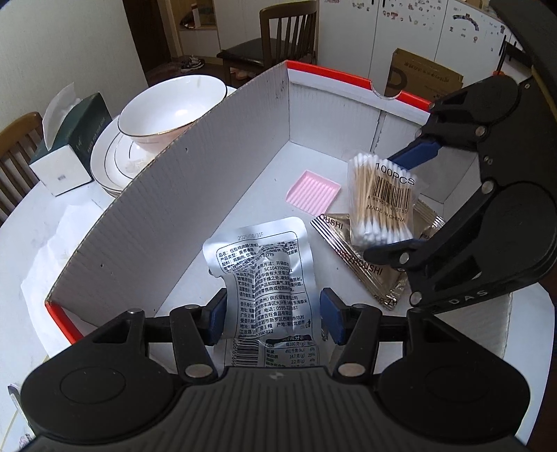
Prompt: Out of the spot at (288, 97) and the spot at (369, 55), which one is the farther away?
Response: Between the spot at (288, 97) and the spot at (369, 55), the one lying at greater depth is the spot at (369, 55).

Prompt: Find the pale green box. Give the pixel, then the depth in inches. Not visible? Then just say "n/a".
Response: n/a

